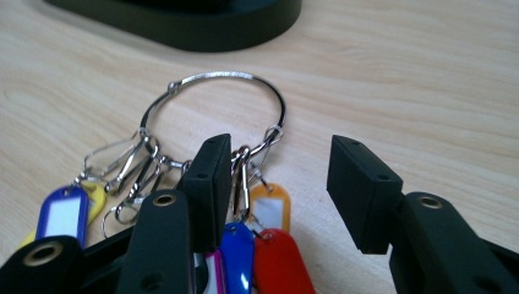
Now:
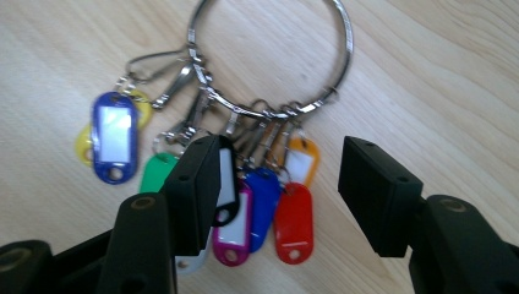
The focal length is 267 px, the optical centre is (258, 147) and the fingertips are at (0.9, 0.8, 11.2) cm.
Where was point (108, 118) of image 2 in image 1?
[56, 212]
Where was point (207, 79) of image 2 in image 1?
[156, 148]
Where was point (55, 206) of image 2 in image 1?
out of view
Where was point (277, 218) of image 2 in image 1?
[259, 274]
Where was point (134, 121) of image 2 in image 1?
[84, 209]
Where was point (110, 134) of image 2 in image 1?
[57, 228]
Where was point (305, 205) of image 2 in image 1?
[290, 250]
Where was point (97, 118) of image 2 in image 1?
[44, 214]
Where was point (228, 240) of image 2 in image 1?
out of view
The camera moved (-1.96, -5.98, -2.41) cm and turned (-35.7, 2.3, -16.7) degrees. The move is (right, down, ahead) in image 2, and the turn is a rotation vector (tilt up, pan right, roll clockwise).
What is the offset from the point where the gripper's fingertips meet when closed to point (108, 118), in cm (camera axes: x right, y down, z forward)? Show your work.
In image 1: (56, 212)
Lens distortion: small
Corrected for the turn = (56, 212) rotated by (35.7, -2.3, 16.7) degrees = (26, -36)
Disparity in y = -36 - 118 = -154 px
Pixels from centre = -36 - 147 = -183 px
Depth = (focal length * move down - pixels from centre * move ahead) / disparity = (267 * (-5.98) - (-183) * (-2.41)) / (-154) = (-1596.66 - 441.03) / (-154) = -2037.69 / (-154) = 13.2 cm
Right of the camera = (x - centre x) * depth / focal length = (108 - 258) * 13.2 / 267 = -7.4 cm
Down from the camera = (y - centre y) * depth / focal length = (118 - 147) * 13.2 / 267 = -1.4 cm
From the fingertips = (right, down, depth) - fingertips = (-7.4, -1.4, 13.2) - (0.9, 0.8, 11.2) = (-8.3, -2.2, 2.0) cm
Between the fingers? no
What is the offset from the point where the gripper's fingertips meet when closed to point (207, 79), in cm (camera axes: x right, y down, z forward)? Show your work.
In image 1: (156, 148)
Lens distortion: small
Corrected for the turn = (156, 148) rotated by (35.7, -2.3, 16.7) degrees = (148, -88)
Disparity in y = -88 - 79 = -167 px
Pixels from centre = -88 - 147 = -235 px
Depth = (focal length * move down - pixels from centre * move ahead) / disparity = (267 * (-5.98) - (-235) * (-2.41)) / (-167) = (-1596.66 - 566.35) / (-167) = -2163.01 / (-167) = 13.0 cm
Right of the camera = (x - centre x) * depth / focal length = (207 - 258) * 13.0 / 267 = -2.5 cm
Down from the camera = (y - centre y) * depth / focal length = (79 - 147) * 13.0 / 267 = -3.3 cm
From the fingertips = (right, down, depth) - fingertips = (-2.5, -3.3, 13.0) - (0.9, 0.8, 11.2) = (-3.4, -4.1, 1.8) cm
Between the fingers? no
